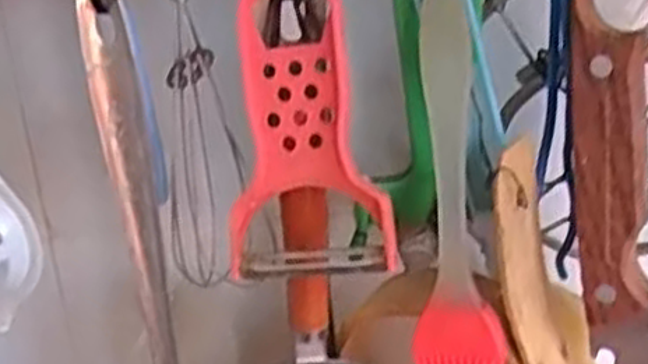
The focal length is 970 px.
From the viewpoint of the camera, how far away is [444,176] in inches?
12.63

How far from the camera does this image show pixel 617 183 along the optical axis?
1.059ft

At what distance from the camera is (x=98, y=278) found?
428 millimetres

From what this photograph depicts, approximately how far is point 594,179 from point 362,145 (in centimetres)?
11.7

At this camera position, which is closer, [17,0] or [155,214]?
[155,214]

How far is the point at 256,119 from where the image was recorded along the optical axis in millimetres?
316

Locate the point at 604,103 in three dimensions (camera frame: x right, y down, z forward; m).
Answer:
(0.091, -0.025, 0.318)

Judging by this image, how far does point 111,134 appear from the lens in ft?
1.063

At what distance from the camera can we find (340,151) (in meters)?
0.308

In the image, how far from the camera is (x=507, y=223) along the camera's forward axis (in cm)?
32.6

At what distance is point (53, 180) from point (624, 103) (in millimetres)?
235

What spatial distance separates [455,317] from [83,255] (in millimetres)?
179

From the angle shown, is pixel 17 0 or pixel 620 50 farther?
pixel 17 0

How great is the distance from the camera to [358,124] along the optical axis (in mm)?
412

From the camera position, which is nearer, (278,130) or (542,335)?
(278,130)

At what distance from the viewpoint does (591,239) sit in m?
0.332

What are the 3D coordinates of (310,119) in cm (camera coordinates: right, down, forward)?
(-0.4, -2.0, 31.2)

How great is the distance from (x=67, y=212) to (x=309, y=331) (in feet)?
0.444

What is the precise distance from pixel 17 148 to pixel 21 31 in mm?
49

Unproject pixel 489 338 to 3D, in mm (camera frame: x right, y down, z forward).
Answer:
(56, 53, 329)

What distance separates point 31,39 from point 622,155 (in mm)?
232
